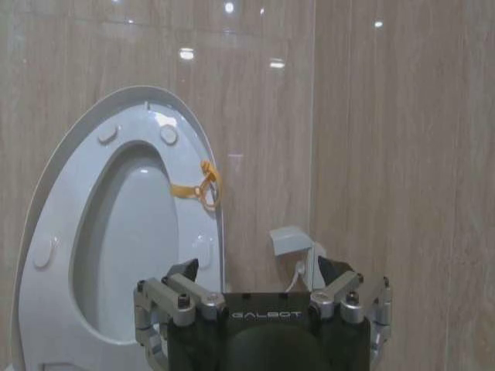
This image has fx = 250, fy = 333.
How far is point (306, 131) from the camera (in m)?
0.840
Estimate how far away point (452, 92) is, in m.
0.340
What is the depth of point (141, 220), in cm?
52.8
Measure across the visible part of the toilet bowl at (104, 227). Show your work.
True size ≈ 35.8 cm
Opposite edges: (25, 227), (222, 229)
Size in pixels = √((222 − 25)² + (229 − 227)²) = 197 px
